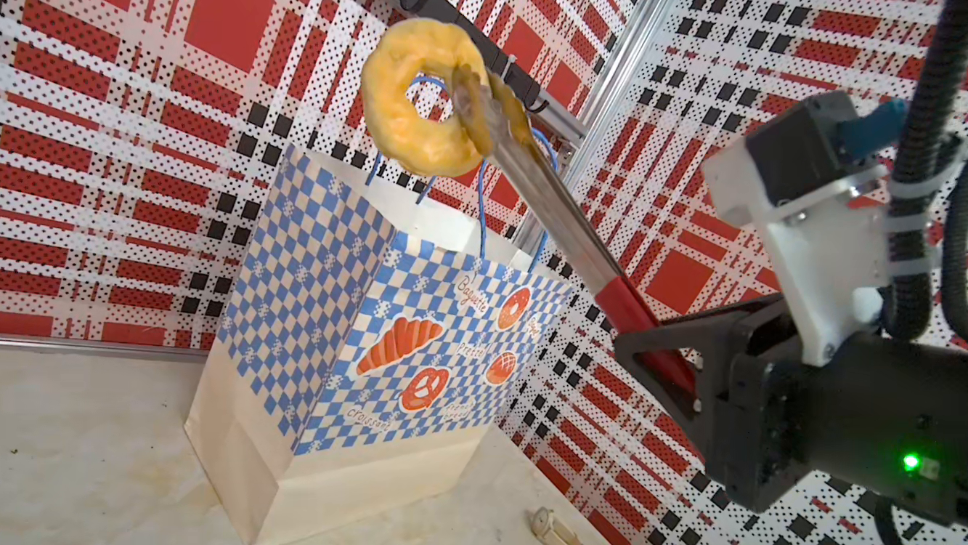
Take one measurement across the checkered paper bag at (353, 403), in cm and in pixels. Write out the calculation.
Actual size: about 34.9 cm
Opposite edges: (298, 538), (436, 203)
Apparent size = sqrt((436 - 298)^2 + (538 - 203)^2) = 362 px
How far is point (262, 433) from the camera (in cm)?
39.0
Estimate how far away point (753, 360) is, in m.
0.19
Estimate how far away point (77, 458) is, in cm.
39.5
